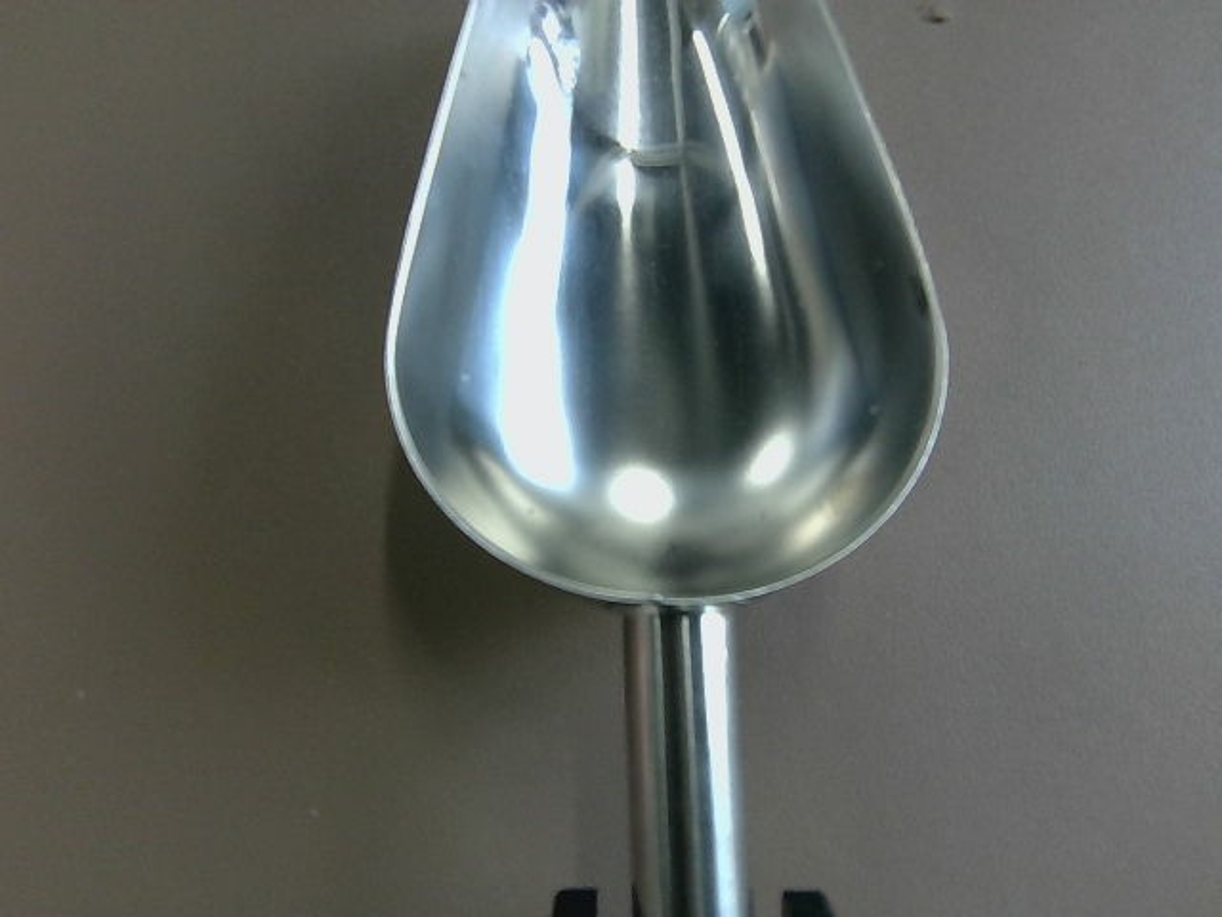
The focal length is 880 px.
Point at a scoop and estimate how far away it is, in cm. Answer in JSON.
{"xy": [669, 339], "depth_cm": 17.1}
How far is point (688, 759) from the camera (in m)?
0.136
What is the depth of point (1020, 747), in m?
0.186
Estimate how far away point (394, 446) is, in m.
0.194
